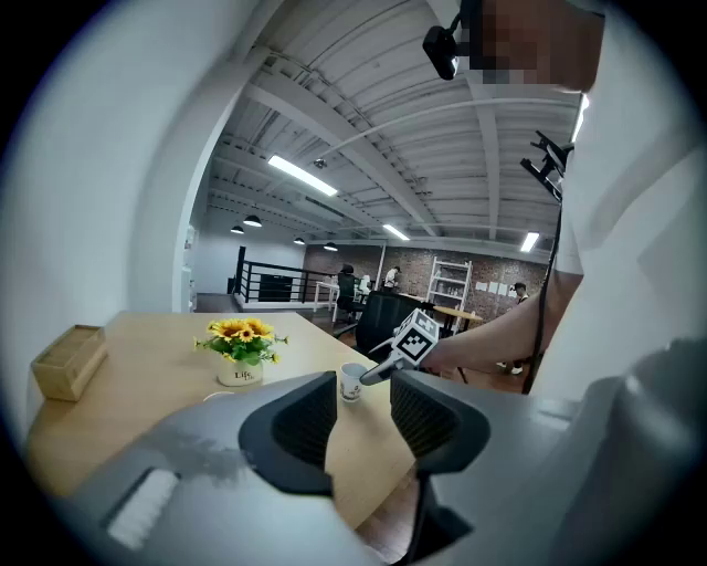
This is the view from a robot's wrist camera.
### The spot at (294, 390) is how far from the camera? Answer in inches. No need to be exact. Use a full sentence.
The spot at (294, 390) lies at roughly 3 in from the camera.

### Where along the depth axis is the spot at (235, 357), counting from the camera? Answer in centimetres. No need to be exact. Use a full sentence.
Looking through the camera, the spot at (235, 357) is about 32 cm away.

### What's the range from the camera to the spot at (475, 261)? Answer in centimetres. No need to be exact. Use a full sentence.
From where the picture was taken, the spot at (475, 261) is about 384 cm away.

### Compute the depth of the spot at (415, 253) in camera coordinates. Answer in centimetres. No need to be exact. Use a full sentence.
Looking through the camera, the spot at (415, 253) is about 470 cm away.

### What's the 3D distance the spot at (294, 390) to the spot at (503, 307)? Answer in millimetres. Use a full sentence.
Going straight from the spot at (294, 390) to the spot at (503, 307) covers 4960 mm.

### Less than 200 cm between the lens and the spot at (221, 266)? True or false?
False

